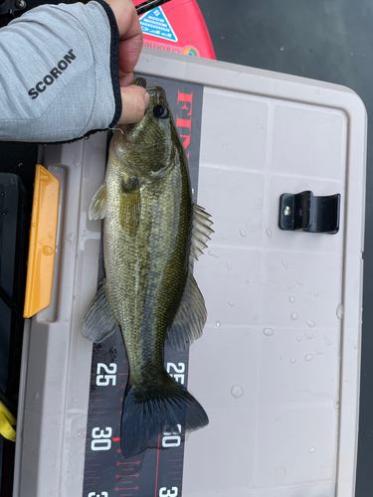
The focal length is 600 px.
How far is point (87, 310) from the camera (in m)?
0.46
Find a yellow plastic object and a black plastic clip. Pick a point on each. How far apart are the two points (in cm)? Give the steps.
Yellow plastic object: pixel (41, 242), depth ≈ 45.7 cm
Black plastic clip: pixel (309, 212), depth ≈ 50.3 cm
Difference across the image ≈ 21.7 cm
Depth difference = 50.3 − 45.7 = 4.6 cm
Total distance = √(difference across the image² + depth difference²) = √(21.7² + 4.6²) = 22.2 cm
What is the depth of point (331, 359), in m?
0.53
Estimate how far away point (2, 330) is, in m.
0.50
